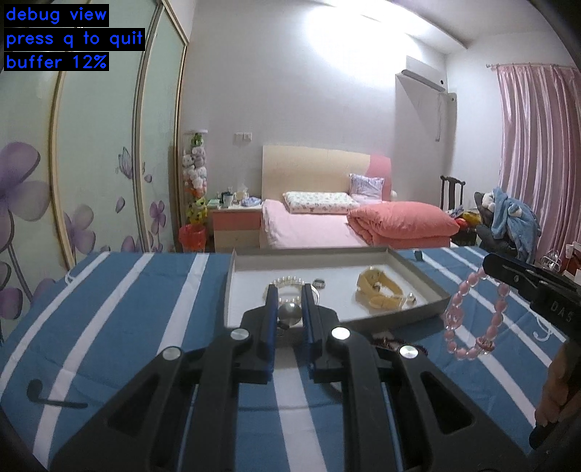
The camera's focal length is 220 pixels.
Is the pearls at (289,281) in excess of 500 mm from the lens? No
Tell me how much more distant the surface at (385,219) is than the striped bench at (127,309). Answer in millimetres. Around 986 mm deeper.
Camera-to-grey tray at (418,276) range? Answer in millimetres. The grey tray at (418,276) sits about 355 mm away.
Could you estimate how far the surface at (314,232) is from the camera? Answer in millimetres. About 1510 mm.
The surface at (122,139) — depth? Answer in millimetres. Its depth is about 966 mm.
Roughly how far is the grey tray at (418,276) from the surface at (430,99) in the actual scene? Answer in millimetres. Straight line: 3185 mm.
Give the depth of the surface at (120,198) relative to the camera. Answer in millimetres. The depth is 1027 mm.
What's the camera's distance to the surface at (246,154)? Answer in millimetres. Maybe 2119 mm.
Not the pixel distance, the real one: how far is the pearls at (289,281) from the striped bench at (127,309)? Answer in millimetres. About 262 mm, straight-line.
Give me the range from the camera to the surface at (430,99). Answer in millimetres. Estimated at 2191 mm.
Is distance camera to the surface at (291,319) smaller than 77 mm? No
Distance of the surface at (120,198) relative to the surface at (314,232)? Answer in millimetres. About 1286 mm.
